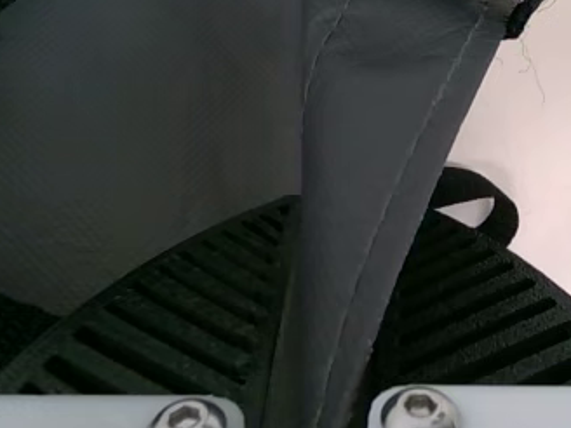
The depth of the spot at [11, 162] is 10.0 inches.
Between the spot at [13, 187] and the spot at [570, 150], the nearer to the camera turns out to be the spot at [13, 187].
In camera coordinates, the spot at [533, 21] has a depth of 14.5 inches.
From the lens, the spot at [4, 240] is about 9.8 inches away.
The depth of the spot at [63, 232] is 10.0 inches.
The camera is separated from the spot at [58, 143] by 10.2 inches.
